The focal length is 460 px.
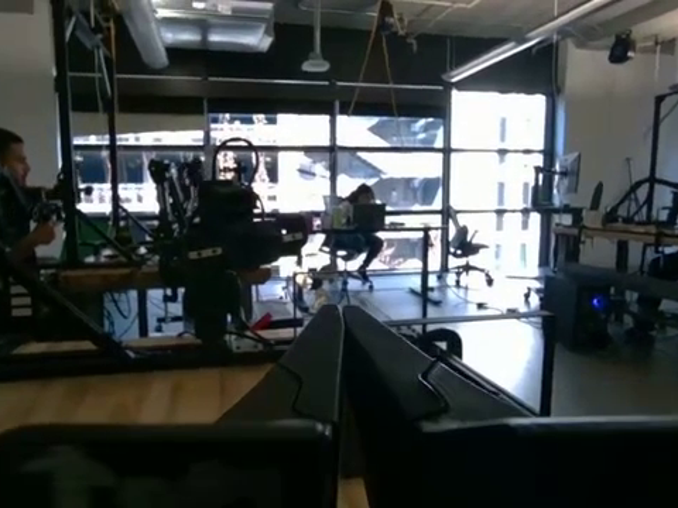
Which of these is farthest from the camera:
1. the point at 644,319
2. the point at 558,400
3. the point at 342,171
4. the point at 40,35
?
the point at 342,171

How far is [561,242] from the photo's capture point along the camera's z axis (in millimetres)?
4023

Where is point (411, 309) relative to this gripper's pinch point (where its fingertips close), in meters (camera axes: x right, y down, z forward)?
(0.659, 0.497, 4.206)

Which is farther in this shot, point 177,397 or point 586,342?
point 586,342

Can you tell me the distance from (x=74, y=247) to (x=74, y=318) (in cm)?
130.1

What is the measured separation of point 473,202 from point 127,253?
4.191m

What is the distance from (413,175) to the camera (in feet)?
16.912

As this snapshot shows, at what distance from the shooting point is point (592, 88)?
5083 millimetres

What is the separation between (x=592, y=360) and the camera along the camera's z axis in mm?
3280

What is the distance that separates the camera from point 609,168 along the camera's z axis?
516.8cm

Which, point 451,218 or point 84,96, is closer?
point 84,96

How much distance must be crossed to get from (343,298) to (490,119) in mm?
2663

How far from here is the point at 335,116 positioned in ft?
16.175

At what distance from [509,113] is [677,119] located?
153.3cm

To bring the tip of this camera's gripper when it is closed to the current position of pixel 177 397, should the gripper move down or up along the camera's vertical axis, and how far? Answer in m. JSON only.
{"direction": "down", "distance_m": 0.181}

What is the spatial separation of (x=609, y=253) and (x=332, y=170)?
2.691 metres

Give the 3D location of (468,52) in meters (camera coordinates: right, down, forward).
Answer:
(1.420, -2.226, 5.154)

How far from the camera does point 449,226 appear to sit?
524.5 cm

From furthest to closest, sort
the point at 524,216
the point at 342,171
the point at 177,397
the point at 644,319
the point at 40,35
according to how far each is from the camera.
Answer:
the point at 524,216 > the point at 342,171 > the point at 40,35 > the point at 644,319 > the point at 177,397

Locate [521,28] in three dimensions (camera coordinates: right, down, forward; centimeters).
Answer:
(193.5, -239.4, 497.6)

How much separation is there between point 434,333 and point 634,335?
3.441 m

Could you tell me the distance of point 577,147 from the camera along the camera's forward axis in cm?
509.0

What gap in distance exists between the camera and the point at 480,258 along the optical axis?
5327 mm

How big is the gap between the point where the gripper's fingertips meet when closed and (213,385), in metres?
0.616

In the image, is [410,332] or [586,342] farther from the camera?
[586,342]

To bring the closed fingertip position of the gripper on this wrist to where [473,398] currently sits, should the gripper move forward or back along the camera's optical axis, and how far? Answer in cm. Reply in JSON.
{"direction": "back", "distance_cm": 4.4}

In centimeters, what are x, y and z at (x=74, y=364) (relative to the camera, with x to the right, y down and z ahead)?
(-41.6, 17.4, 69.3)
